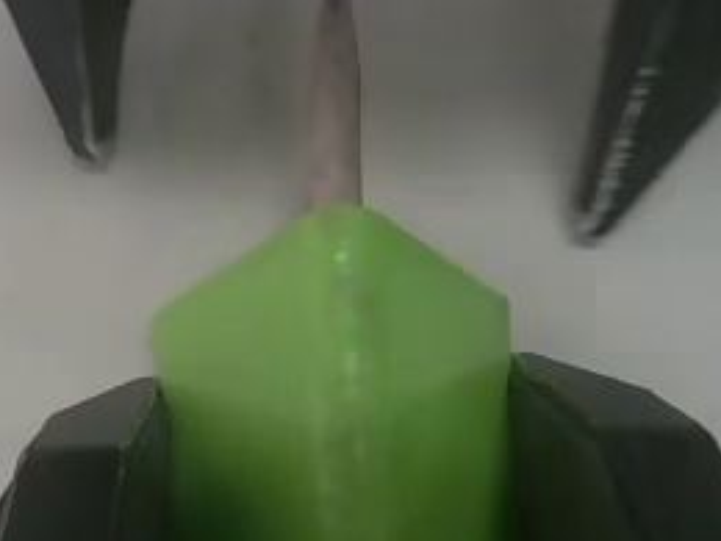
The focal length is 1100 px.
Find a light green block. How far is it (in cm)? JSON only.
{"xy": [334, 420], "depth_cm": 8.0}
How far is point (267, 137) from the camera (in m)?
0.112
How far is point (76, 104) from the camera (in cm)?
10.5
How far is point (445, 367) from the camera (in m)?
0.088
